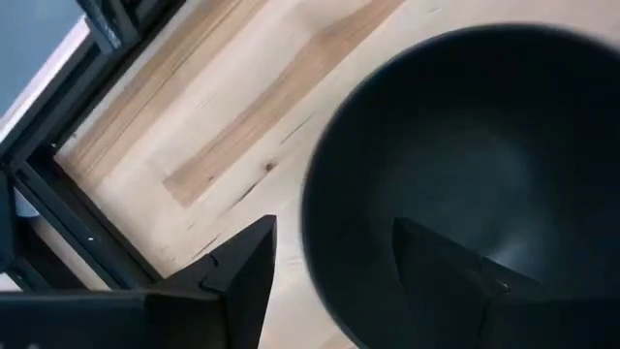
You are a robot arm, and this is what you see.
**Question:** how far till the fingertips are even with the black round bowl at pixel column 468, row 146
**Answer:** Estimated 0.075 m.

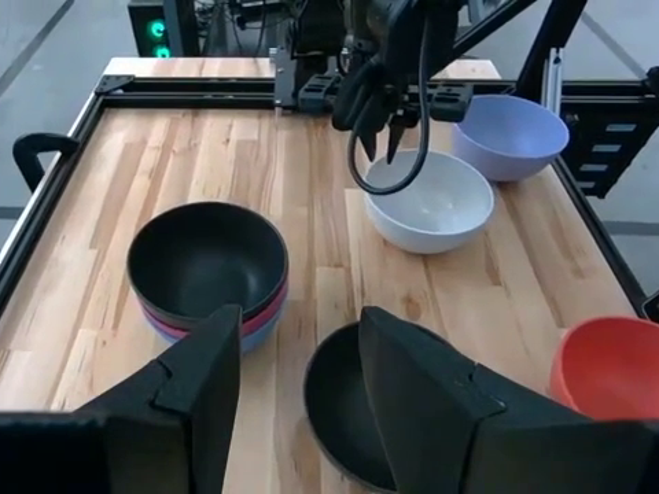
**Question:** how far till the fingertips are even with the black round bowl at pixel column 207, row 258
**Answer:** Estimated 0.365 m.

